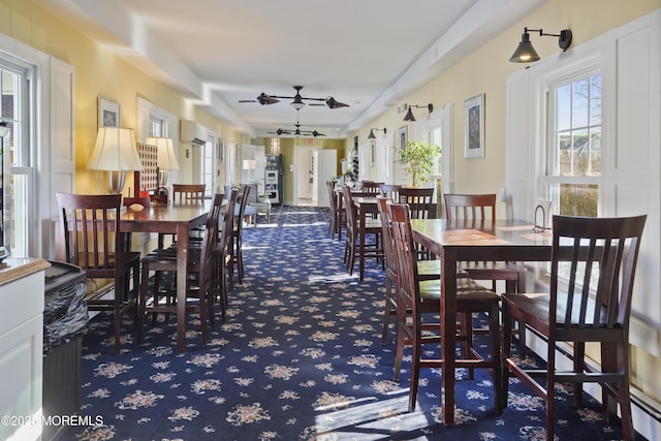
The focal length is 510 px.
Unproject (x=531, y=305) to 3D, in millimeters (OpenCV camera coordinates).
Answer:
(909, 383, 2287)

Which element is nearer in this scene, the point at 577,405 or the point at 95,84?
the point at 577,405

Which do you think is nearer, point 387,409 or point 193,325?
point 387,409

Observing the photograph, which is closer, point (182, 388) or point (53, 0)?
point (182, 388)

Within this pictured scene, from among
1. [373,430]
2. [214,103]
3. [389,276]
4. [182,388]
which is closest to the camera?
[373,430]

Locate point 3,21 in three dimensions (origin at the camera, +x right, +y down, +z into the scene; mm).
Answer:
(-1948, -1188, 3014)

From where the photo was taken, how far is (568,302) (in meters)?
2.01

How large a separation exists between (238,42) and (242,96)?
387 cm

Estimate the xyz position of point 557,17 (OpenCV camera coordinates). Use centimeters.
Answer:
(151, -135, 337)

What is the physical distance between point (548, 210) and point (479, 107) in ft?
6.94

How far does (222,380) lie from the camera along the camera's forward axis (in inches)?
107

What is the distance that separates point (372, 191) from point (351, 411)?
632 centimetres

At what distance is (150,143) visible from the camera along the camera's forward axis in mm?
5555

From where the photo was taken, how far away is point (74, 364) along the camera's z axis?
7.01ft

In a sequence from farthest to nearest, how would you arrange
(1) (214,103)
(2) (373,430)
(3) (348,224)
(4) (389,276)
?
(1) (214,103), (3) (348,224), (4) (389,276), (2) (373,430)

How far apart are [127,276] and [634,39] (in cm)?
347

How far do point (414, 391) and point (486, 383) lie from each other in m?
0.56

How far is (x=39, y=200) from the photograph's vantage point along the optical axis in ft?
11.6

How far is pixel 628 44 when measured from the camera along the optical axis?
99.7 inches

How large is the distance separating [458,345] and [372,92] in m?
6.22

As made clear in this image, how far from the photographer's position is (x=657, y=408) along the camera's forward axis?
2180 mm

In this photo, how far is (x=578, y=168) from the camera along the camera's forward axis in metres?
3.30

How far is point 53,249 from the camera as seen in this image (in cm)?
371
